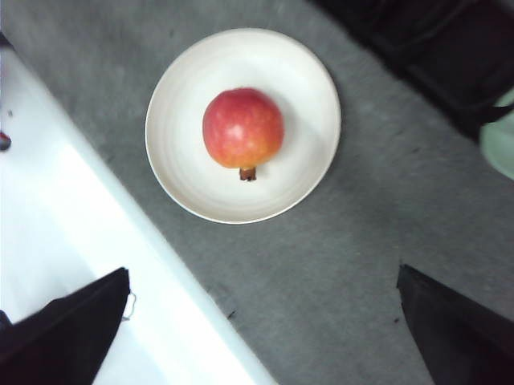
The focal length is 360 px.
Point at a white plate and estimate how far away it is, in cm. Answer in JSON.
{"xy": [261, 59], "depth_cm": 39.1}
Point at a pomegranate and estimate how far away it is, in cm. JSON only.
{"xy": [243, 122], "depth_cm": 31.5}
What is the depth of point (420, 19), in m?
0.365
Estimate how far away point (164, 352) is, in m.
0.373
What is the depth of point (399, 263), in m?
0.353
